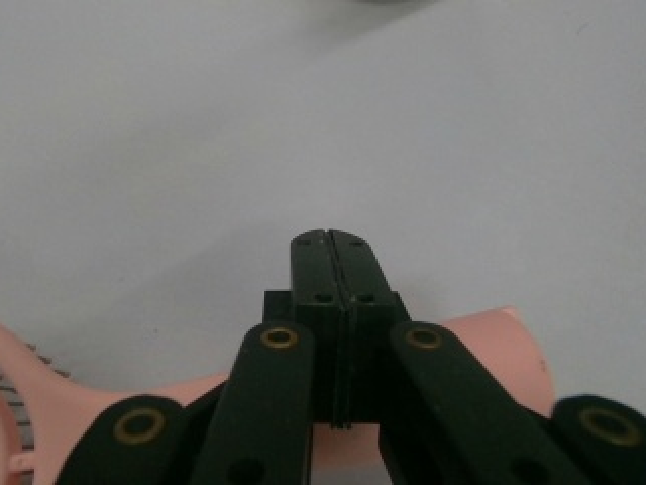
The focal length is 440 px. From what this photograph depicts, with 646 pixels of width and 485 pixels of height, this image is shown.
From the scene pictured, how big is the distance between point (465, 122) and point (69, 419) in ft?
0.54

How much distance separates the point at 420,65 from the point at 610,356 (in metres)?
0.13

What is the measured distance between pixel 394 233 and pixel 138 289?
82 millimetres

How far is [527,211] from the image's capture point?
160 millimetres

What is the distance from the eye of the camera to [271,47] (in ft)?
0.59

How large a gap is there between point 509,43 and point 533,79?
23 mm

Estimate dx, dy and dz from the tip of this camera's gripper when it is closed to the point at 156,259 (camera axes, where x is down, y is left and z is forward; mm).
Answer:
(-2, 49, 14)

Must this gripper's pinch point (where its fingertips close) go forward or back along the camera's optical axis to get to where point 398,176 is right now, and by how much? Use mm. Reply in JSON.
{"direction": "forward", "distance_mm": 44}

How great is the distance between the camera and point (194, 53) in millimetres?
171

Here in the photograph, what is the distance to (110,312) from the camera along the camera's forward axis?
11.8 cm

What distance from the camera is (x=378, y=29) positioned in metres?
0.20

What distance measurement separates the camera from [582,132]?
184 millimetres

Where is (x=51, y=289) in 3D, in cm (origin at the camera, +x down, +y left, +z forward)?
(1.4, 7.8, 11.8)

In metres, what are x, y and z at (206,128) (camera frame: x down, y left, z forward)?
(-0.041, 0.042, 0.154)

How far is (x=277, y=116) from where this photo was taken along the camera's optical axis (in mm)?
162

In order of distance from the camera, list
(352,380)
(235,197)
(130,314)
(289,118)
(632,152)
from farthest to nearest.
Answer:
1. (632,152)
2. (289,118)
3. (235,197)
4. (130,314)
5. (352,380)

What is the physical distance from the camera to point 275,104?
0.542 feet

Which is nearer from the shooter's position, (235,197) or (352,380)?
(352,380)

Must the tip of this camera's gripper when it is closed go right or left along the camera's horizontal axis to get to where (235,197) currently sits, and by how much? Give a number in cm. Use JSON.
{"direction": "left", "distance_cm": 2.8}

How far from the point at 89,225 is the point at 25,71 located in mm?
75

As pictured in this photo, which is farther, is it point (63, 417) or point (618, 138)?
point (618, 138)

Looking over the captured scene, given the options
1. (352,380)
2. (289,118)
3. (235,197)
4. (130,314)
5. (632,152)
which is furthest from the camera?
(632,152)

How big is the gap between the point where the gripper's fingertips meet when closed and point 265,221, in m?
0.04

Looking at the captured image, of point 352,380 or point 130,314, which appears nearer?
point 352,380

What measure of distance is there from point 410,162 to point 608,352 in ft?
0.28

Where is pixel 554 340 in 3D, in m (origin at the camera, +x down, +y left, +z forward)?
(0.030, -0.069, 0.138)

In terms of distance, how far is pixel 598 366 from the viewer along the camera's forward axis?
0.14 meters
